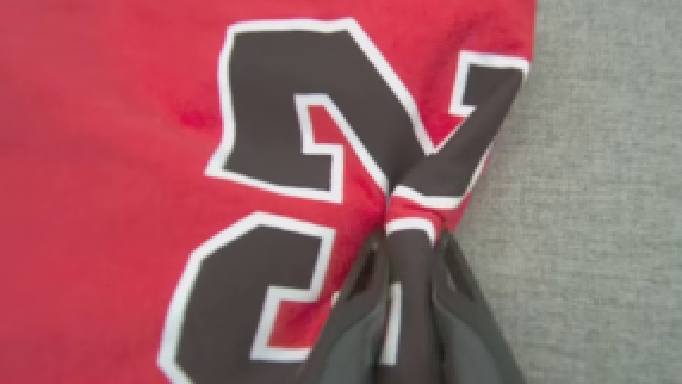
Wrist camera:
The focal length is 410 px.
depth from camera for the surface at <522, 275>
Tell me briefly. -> I'd say 9.3cm.
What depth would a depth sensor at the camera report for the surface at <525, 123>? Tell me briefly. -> It's 10.5cm away.
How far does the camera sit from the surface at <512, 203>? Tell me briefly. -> Somewhere near 9.9cm.
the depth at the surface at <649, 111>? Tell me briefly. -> Approximately 9.7cm.
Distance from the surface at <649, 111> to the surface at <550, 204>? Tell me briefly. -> About 3.7cm.
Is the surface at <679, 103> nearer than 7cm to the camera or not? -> No
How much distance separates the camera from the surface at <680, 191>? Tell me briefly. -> Somewhere near 8.9cm.
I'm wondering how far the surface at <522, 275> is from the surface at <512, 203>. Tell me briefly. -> Straight line: 1.8cm.
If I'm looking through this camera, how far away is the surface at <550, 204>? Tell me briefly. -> It's roughly 9.6cm from the lens.
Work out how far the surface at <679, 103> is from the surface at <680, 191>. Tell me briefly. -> It's about 2.5cm.
